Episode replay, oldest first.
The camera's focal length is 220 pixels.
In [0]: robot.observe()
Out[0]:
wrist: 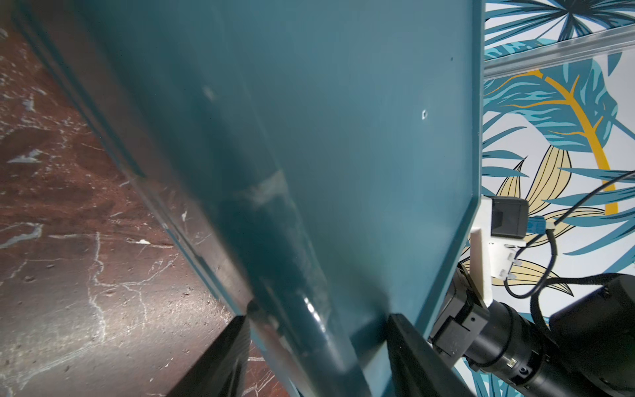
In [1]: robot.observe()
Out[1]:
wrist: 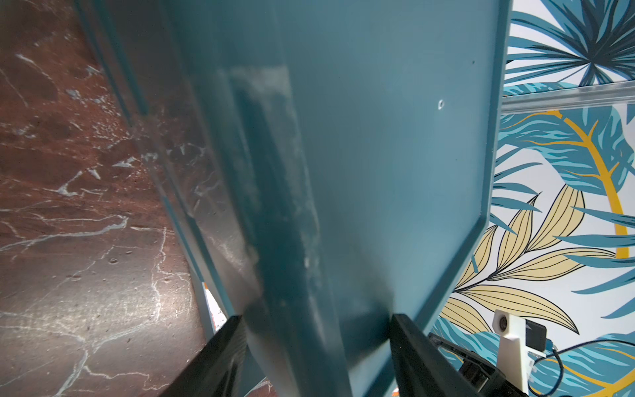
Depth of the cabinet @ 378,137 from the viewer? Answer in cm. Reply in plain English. The depth is 7.3 centimetres.
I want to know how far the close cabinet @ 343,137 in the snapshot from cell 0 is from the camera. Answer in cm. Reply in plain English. I'd estimate 6.1 centimetres.
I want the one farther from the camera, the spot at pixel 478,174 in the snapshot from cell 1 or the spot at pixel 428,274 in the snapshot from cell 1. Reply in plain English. The spot at pixel 478,174 in the snapshot from cell 1 is more distant.
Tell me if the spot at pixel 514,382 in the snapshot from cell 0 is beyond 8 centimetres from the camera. Yes
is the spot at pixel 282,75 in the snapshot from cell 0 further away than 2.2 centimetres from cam Yes
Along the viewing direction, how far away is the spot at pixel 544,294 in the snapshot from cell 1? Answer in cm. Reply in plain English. 52.2 centimetres.
